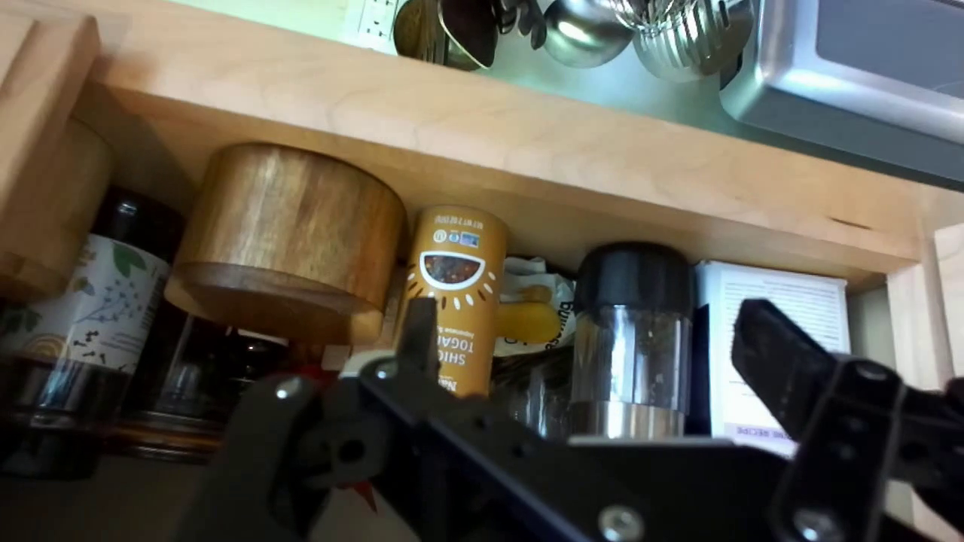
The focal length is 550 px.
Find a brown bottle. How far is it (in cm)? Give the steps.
Location: (455, 316)
Edge pixels: (405, 295), (497, 306)
Apparent size = √((497 − 405)² + (306 − 295)²) = 93 px
Physical size ≈ 4.4 cm
Distance from the camera = focal length × physical size / apparent size = 550 × 4.4 / 93 = 26.0 cm
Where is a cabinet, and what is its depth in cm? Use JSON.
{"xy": [520, 123], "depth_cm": 22.7}
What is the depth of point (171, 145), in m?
0.243
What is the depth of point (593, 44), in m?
0.498
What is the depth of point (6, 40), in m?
0.171
